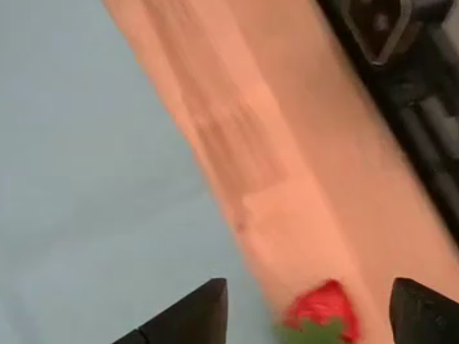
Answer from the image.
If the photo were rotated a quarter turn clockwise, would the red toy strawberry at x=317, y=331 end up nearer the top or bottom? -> bottom
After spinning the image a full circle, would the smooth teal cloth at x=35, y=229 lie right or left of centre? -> left
